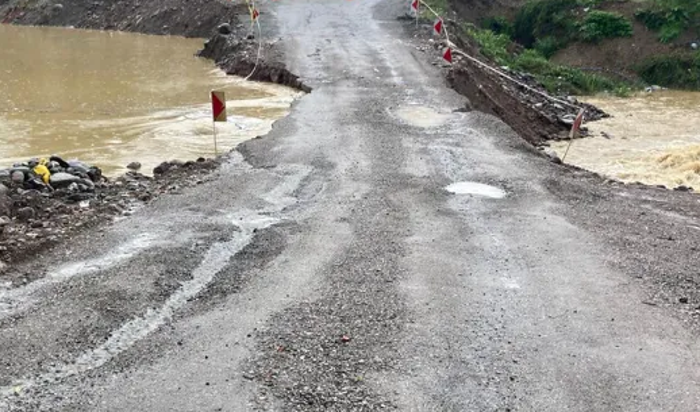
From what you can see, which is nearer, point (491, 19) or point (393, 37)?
point (393, 37)

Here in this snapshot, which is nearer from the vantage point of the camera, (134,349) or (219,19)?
(134,349)

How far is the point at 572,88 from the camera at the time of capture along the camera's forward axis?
3093cm

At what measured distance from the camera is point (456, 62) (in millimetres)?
26137

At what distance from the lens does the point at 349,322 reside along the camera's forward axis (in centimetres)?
809

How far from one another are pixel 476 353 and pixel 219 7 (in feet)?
131

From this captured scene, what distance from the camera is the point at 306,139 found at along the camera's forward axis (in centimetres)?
1691

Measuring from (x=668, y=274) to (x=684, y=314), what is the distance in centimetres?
112

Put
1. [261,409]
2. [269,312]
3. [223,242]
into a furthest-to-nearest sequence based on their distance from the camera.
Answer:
[223,242], [269,312], [261,409]

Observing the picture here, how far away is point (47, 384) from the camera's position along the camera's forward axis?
22.1ft

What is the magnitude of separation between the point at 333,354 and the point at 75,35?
44.0 meters

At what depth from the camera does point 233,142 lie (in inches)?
763

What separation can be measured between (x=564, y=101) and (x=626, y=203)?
13.3 m

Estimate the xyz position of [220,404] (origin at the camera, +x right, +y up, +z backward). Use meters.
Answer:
(-0.87, -1.34, -6.50)

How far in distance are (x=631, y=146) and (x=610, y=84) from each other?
11297mm

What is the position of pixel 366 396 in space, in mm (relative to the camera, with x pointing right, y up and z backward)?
(113, -1316, -6725)

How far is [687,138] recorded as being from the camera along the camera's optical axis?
23512 mm

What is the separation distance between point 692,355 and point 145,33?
43746 millimetres

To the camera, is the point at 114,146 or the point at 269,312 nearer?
the point at 269,312

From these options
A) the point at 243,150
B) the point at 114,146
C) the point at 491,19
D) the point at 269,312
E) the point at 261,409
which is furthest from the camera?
the point at 491,19

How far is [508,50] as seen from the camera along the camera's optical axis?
3628 cm

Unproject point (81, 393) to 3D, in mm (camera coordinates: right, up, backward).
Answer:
(-1865, -1307, -6618)

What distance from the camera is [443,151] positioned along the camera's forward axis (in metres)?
16.0
